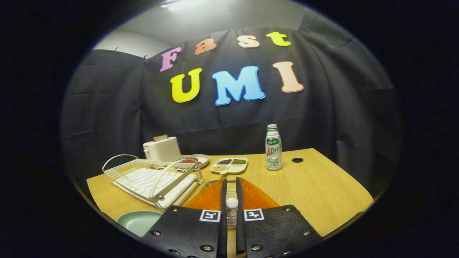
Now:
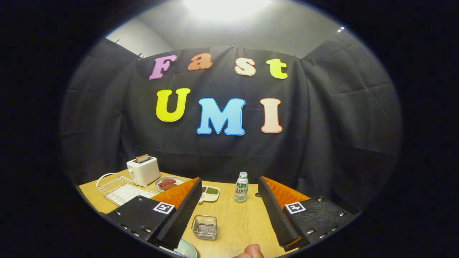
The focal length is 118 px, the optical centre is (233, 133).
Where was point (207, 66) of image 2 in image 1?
[212, 47]
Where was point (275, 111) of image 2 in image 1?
[291, 72]
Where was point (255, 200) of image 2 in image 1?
[294, 167]
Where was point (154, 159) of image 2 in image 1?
[173, 137]
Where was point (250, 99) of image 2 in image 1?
[262, 65]
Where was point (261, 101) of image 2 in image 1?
[274, 65]
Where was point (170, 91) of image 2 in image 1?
[182, 75]
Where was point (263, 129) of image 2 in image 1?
[283, 89]
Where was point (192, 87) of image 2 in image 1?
[203, 66]
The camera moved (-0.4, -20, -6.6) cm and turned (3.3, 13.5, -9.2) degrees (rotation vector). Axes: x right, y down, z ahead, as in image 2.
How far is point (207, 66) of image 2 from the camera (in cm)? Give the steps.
Match in image 1: (212, 47)
Lens distortion: too large to triangulate
Depth by eye ≈ 79.8 cm
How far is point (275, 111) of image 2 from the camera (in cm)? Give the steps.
Match in image 1: (291, 72)
Lens distortion: too large to triangulate
Depth by eye ≈ 81.3 cm
